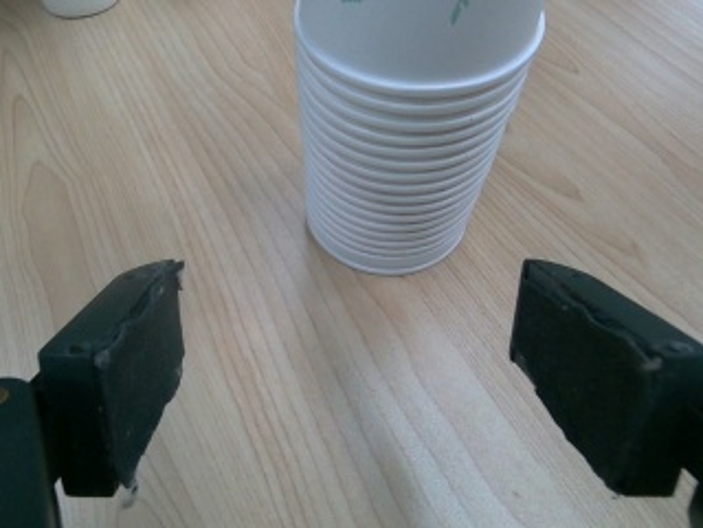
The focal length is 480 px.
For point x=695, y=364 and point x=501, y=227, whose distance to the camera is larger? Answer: It would be point x=501, y=227.
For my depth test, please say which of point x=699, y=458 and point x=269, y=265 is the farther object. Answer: Point x=269, y=265.
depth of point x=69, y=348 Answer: I'd say 6.2 cm.
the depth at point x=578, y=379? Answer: Its depth is about 8.2 cm.
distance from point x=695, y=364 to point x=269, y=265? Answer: Looks like 16.1 cm.
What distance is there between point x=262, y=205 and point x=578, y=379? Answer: They're about 16.7 cm apart.
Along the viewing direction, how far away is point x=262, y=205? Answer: Depth: 22.1 cm.
